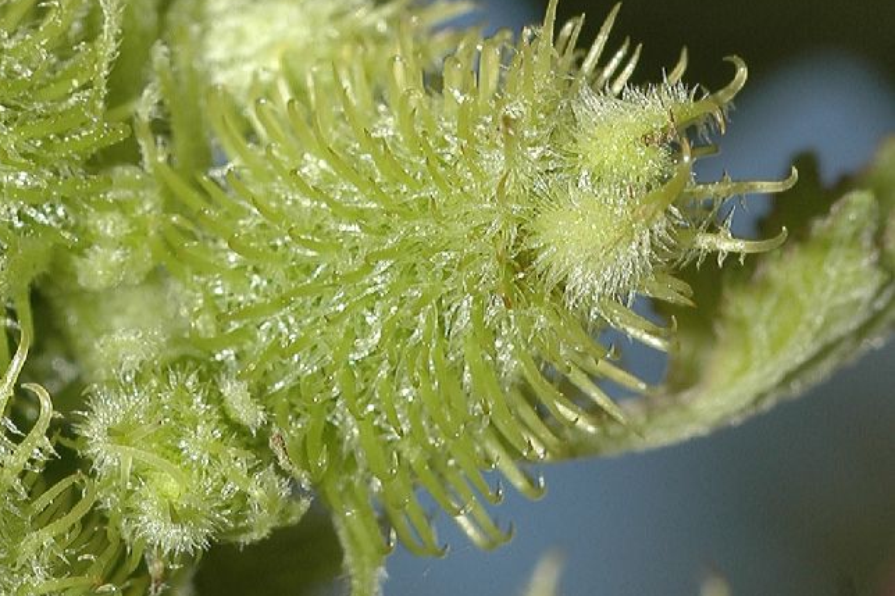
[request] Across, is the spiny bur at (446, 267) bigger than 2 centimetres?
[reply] No.
